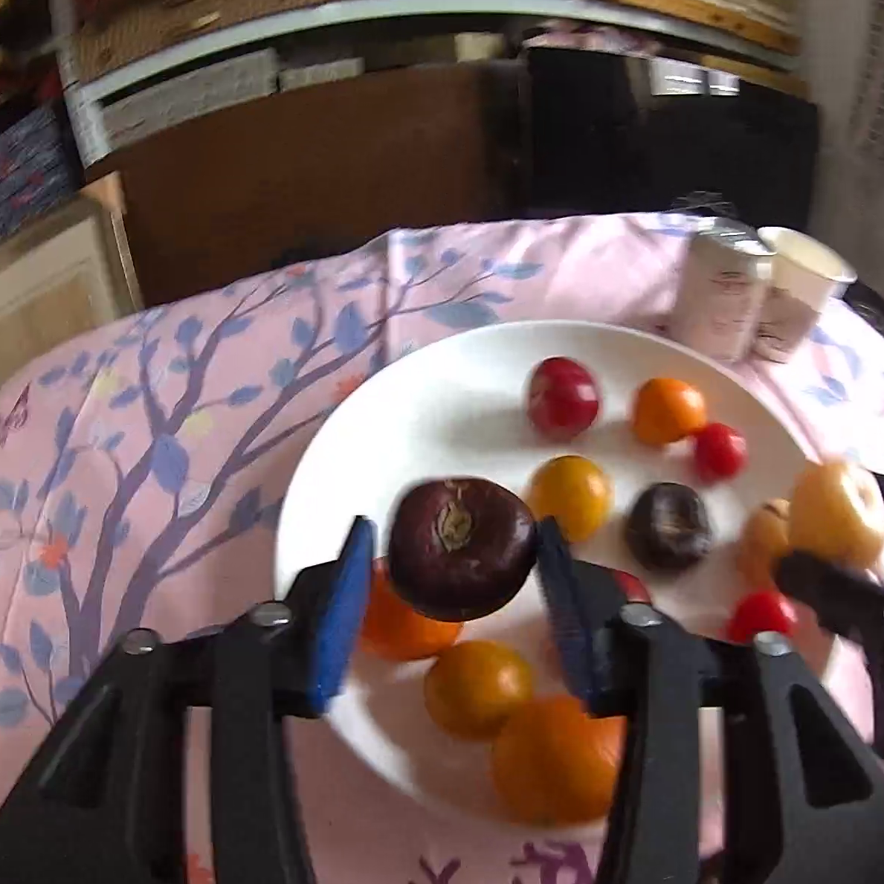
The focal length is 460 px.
Query: If the camera swivels sideways, in which direction, left or right, does the paper cup get centred before it is lost?
Result: right
Query: Tap the dark purple fruit @ (462, 535) on its left side, camera view. Does the dark purple fruit @ (462, 535) end up closer or farther, relative to the paper cup?
Result: closer
Query: To bring the camera into contact with one of the paper cup or the dark purple fruit @ (462, 535), which needs more travel?
Result: the paper cup
